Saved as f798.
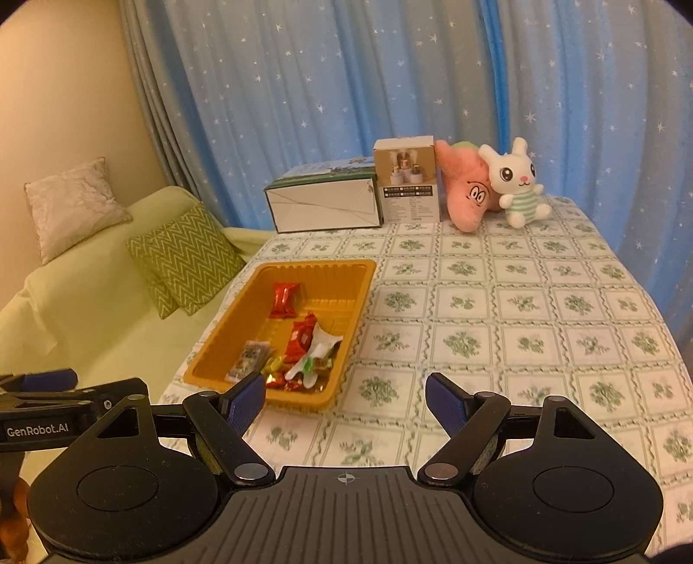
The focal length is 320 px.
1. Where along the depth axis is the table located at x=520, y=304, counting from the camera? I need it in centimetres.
45.4
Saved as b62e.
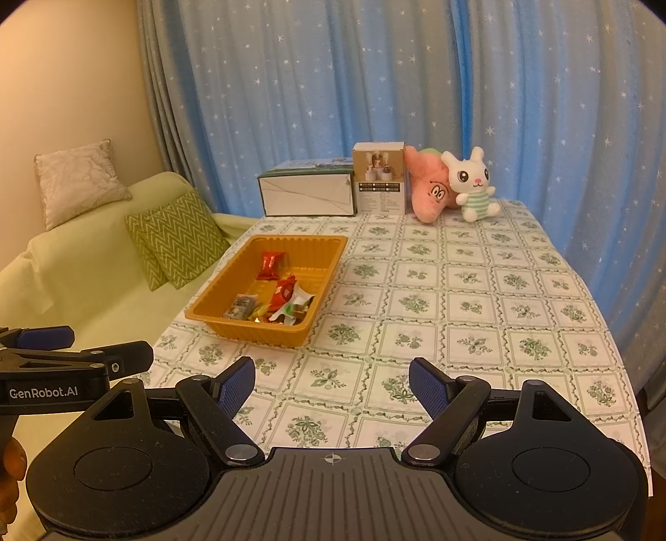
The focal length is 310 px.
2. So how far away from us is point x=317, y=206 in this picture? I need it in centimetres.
84.0
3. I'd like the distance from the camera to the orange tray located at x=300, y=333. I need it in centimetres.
44.1
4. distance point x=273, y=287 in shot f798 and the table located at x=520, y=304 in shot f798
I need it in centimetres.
41.9
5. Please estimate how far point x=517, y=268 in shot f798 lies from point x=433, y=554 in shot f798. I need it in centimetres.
57.2
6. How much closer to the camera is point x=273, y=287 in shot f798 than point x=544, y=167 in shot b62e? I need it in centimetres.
20.3
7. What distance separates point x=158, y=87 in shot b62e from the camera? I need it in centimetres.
121.4
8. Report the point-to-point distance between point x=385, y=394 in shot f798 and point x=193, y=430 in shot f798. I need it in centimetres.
33.6
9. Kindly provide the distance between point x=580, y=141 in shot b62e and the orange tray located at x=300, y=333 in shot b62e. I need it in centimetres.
98.5
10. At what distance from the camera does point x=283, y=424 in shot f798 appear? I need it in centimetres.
38.0
